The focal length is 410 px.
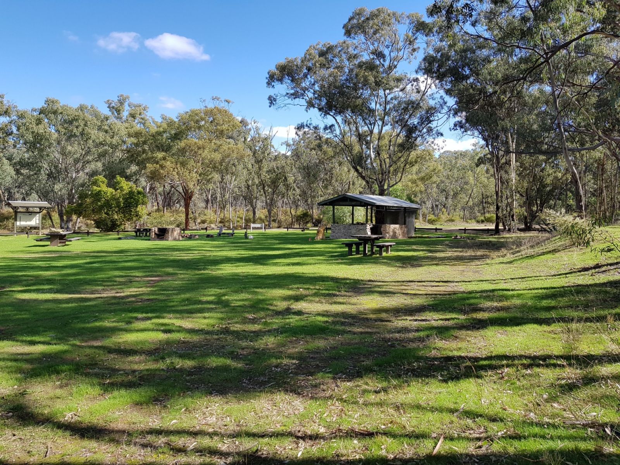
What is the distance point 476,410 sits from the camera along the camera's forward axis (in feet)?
11.7

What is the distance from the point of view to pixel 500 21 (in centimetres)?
1803

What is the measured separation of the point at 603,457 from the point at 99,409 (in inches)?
159

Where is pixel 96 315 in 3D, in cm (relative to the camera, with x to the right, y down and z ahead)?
(-373, 145, 709)

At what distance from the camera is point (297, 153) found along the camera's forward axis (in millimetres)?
60438

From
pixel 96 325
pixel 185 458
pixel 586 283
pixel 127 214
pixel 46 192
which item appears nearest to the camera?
pixel 185 458

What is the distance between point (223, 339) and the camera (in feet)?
19.4

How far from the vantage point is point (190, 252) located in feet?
63.2

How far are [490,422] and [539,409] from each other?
1.72ft

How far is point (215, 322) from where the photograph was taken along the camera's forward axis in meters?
6.80

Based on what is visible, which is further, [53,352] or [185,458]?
[53,352]

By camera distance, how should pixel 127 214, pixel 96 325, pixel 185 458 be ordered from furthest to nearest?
pixel 127 214, pixel 96 325, pixel 185 458

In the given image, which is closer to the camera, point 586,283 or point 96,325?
point 96,325

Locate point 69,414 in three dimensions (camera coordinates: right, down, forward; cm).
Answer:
(-217, 164, 367)

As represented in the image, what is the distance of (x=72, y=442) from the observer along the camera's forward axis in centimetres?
322

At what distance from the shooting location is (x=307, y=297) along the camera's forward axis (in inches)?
347

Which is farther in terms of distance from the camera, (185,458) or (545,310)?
(545,310)

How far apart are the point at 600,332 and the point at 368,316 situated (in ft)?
11.0

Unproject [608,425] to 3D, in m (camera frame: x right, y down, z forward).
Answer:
(2.29, 1.48, 3.12)

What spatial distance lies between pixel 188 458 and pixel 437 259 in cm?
1392

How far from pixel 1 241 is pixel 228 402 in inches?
1089

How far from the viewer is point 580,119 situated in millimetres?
21641

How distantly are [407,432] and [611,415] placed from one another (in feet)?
5.35
